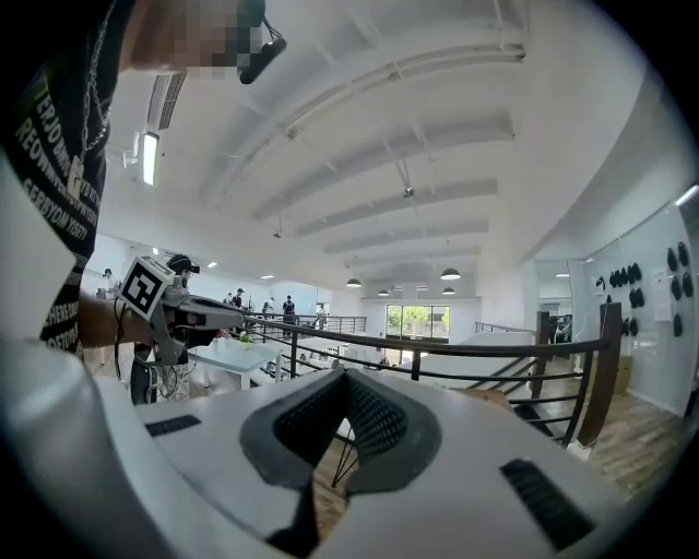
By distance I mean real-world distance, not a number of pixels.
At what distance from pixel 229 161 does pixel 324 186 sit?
171.4 centimetres

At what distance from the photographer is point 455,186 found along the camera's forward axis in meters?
2.741

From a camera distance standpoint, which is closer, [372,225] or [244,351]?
[244,351]

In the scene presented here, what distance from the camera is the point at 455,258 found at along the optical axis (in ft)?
17.625

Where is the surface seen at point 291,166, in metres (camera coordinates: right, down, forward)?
(-1.039, -2.090, 2.453)

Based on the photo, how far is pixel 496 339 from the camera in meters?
1.879

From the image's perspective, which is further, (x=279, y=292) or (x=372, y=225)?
(x=279, y=292)

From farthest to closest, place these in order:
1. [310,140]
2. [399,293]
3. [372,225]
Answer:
[399,293] → [372,225] → [310,140]

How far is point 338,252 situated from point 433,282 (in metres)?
3.924

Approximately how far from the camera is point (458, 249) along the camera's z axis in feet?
16.648

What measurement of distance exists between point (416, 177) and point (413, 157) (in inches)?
28.27

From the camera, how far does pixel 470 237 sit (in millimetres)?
4249

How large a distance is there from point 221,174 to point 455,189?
179.57 inches

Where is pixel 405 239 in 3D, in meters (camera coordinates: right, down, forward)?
(1.690, -1.386, 4.793)

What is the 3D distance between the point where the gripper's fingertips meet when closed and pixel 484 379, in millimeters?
1341

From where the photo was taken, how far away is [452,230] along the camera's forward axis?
4106 millimetres

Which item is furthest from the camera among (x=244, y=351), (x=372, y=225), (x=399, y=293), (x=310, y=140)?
(x=399, y=293)

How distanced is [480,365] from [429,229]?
3.805 meters

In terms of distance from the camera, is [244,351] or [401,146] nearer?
[244,351]

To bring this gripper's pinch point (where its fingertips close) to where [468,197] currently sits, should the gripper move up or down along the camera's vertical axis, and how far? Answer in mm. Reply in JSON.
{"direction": "up", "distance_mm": 1865}

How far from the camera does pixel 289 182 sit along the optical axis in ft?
9.441

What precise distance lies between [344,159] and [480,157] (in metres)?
2.303

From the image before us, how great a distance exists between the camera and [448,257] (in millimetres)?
5241

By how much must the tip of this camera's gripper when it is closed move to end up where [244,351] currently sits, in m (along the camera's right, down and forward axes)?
(-1.056, 0.607, 1.323)

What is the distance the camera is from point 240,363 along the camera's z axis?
112.2 cm

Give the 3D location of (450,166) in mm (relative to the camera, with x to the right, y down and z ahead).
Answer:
(1766, -2094, 2280)

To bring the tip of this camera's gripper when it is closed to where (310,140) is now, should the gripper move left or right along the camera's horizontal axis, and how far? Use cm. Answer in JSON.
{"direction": "left", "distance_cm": 58.0}
